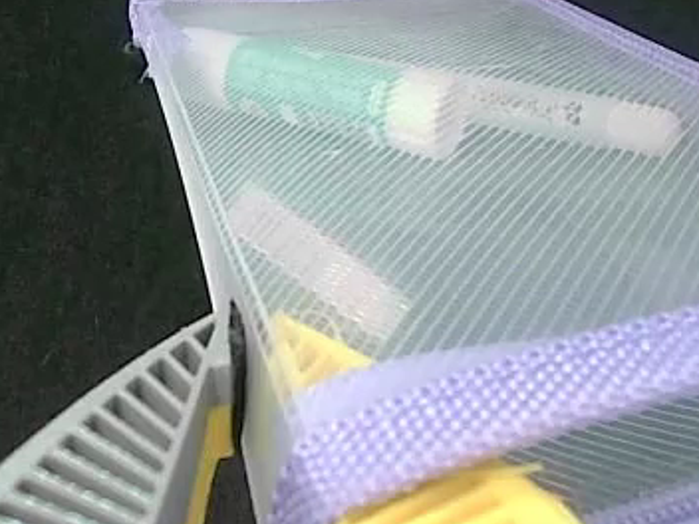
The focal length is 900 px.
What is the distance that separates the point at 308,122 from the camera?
9.23 inches

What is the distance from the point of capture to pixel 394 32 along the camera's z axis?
269 millimetres

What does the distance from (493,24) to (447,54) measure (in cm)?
2.4

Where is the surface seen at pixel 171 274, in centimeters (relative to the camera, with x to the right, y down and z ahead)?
(-5.3, 0.4, 27.2)

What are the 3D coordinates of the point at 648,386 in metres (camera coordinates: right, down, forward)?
(0.033, 0.014, 0.103)

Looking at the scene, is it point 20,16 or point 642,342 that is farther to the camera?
point 20,16

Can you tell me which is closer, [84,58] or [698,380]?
[698,380]

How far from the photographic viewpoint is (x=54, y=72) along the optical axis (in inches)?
10.66

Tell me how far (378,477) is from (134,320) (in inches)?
7.41

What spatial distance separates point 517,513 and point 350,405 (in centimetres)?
2.0

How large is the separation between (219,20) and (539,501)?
201 millimetres

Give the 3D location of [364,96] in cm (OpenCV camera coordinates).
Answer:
(0.4, -4.4, 23.6)

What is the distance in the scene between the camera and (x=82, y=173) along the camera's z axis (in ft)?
0.89

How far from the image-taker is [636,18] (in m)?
0.29

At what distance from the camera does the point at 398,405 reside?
0.10m

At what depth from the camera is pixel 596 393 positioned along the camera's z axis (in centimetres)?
10.1

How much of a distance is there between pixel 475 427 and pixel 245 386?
43 millimetres

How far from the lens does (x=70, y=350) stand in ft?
0.88

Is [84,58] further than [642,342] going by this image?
Yes

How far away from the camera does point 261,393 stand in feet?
0.39

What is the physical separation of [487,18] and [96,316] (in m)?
0.15
